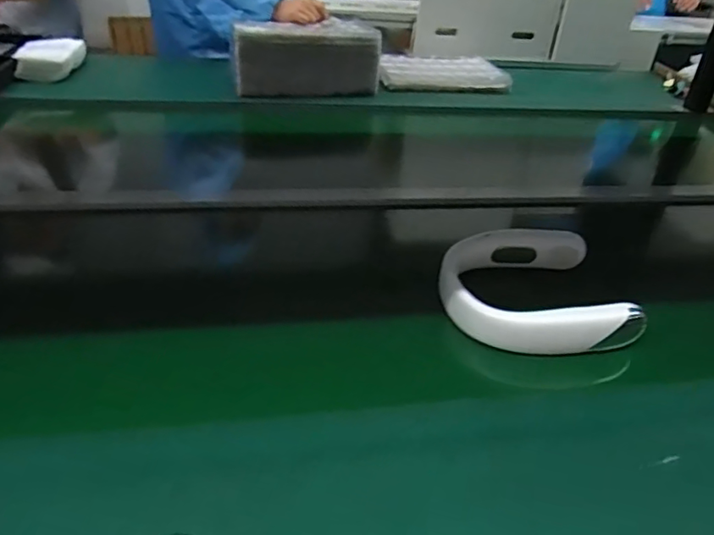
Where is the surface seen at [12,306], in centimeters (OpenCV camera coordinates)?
(-98.9, 11.3, 161.7)

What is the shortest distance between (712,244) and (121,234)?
190.9 cm

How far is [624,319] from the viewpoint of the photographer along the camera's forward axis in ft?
1.844

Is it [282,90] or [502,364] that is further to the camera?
[282,90]

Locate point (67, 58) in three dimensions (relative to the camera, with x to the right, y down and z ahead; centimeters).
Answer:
(-65.7, -47.5, 127.6)

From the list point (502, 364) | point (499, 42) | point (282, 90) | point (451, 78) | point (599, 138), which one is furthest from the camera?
point (599, 138)

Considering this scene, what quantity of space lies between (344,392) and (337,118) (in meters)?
0.937

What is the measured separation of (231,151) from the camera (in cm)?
171.4

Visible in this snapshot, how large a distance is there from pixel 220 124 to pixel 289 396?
94.1 cm

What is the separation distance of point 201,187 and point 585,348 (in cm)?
144.5

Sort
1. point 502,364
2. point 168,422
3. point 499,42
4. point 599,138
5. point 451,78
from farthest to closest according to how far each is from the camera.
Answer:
point 599,138
point 499,42
point 451,78
point 502,364
point 168,422

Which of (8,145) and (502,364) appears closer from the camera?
(502,364)

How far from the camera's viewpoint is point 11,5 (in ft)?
4.579

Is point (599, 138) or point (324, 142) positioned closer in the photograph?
point (324, 142)

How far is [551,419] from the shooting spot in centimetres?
51.2

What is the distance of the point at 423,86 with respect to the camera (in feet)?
4.459

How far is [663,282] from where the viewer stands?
1.910m

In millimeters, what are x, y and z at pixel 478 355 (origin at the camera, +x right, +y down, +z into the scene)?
(133, 96, 596)

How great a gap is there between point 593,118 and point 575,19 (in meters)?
0.286

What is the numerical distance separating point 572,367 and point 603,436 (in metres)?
0.123

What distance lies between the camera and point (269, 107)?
4.214ft

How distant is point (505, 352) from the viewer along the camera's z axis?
606mm

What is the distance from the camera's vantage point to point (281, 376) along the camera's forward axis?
521 millimetres
